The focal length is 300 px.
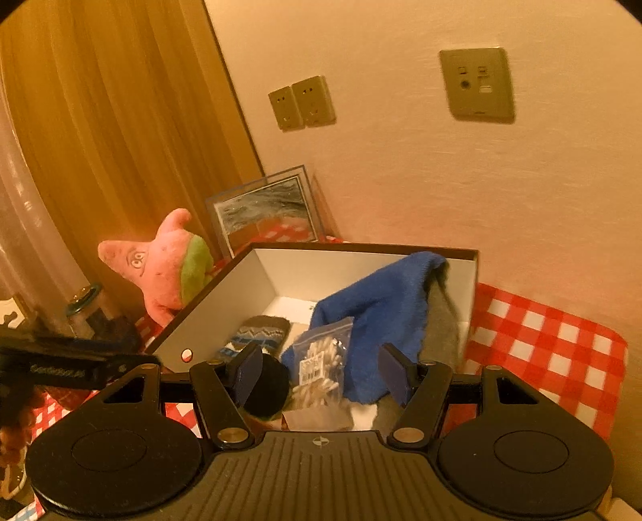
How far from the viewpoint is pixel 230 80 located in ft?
1.898

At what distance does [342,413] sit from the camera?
29.3cm

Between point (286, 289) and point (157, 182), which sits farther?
point (157, 182)

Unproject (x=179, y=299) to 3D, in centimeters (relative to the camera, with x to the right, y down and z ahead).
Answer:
(-27.5, 4.3, 53.8)

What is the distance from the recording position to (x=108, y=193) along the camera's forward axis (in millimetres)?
490

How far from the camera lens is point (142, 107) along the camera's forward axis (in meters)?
0.474

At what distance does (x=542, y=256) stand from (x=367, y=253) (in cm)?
23.6

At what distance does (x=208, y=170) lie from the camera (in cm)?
62.7

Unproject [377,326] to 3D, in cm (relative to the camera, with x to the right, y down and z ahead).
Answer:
(6.2, 5.3, 31.7)

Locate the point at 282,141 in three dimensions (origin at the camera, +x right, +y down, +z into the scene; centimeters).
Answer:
(-8.0, -29.3, 59.2)

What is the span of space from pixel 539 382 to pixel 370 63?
459 mm

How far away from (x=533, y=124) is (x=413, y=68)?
6.47 inches

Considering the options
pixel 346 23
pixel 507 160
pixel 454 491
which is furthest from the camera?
pixel 346 23

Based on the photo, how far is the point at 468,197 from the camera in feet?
1.169

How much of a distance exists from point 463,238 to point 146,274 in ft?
1.826

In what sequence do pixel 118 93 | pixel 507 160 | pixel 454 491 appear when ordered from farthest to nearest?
pixel 118 93, pixel 507 160, pixel 454 491

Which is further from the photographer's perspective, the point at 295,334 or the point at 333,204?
the point at 333,204

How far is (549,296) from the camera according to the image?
1.055 feet

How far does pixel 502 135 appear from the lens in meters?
0.270

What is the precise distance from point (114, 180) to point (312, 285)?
46.9 cm

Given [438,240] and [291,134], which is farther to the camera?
[291,134]

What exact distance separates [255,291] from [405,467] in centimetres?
45.2

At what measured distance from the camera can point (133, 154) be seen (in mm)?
499
